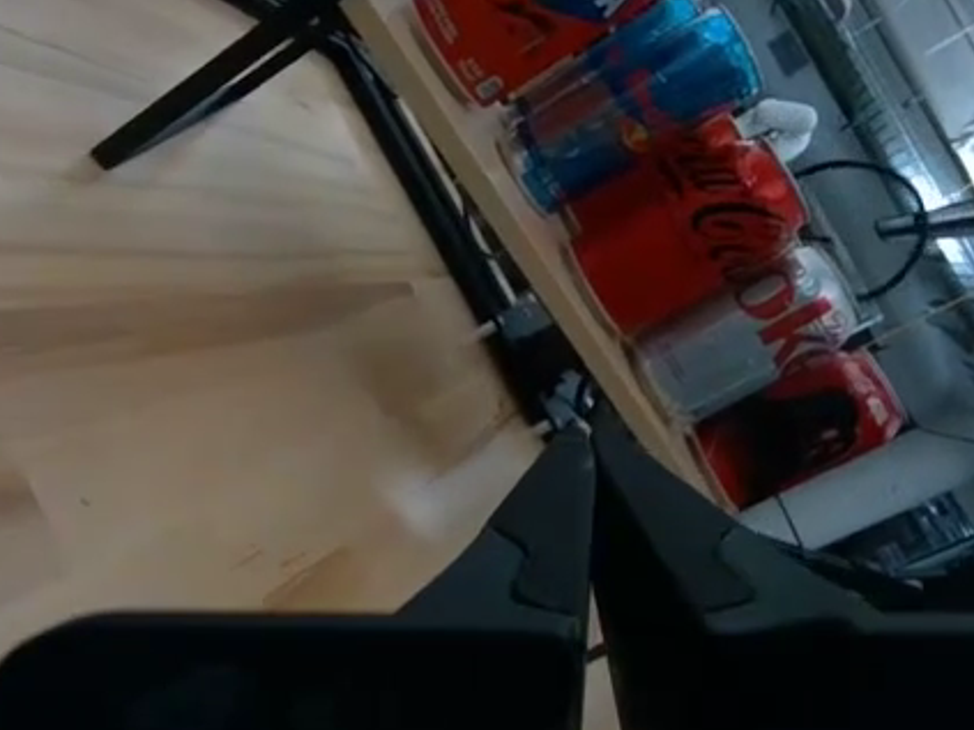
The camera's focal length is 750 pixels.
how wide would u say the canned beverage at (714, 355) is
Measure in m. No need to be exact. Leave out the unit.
0.06
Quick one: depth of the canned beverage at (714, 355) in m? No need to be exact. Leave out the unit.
0.42
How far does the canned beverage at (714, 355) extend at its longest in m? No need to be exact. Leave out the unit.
0.12
